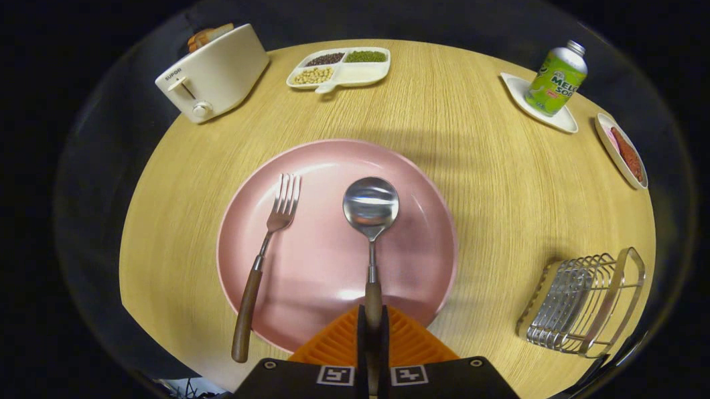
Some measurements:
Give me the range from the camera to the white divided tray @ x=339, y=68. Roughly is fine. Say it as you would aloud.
Twenty-nine centimetres
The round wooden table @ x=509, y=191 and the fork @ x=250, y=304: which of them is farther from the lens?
The round wooden table
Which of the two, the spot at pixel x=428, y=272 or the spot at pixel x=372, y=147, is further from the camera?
The spot at pixel x=372, y=147
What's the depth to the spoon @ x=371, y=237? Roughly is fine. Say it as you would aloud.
Seventeen centimetres
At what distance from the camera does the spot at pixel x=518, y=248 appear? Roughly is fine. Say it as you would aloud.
Seventeen centimetres
